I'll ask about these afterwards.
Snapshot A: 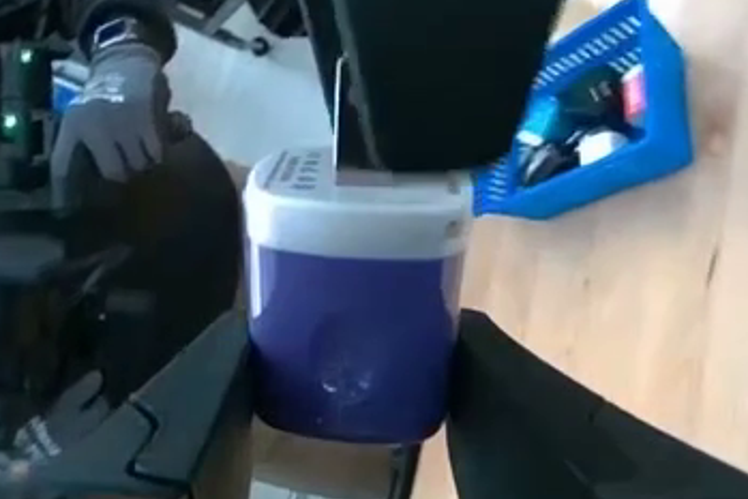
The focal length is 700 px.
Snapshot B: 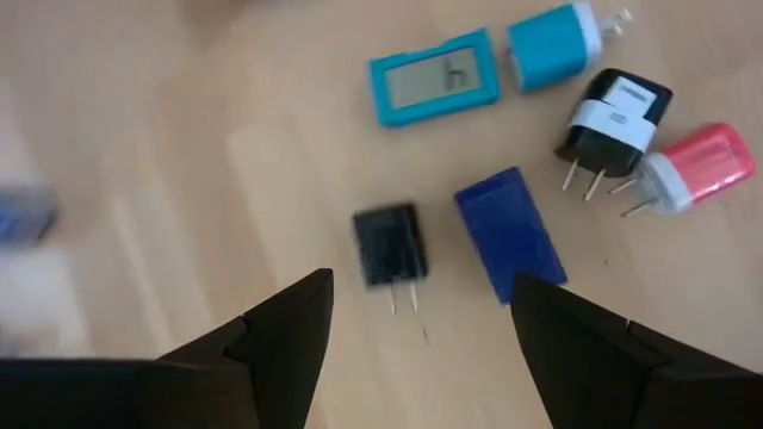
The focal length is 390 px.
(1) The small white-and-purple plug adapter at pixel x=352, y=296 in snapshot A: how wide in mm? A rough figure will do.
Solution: 26
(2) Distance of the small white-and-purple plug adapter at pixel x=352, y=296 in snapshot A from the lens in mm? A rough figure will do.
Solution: 84
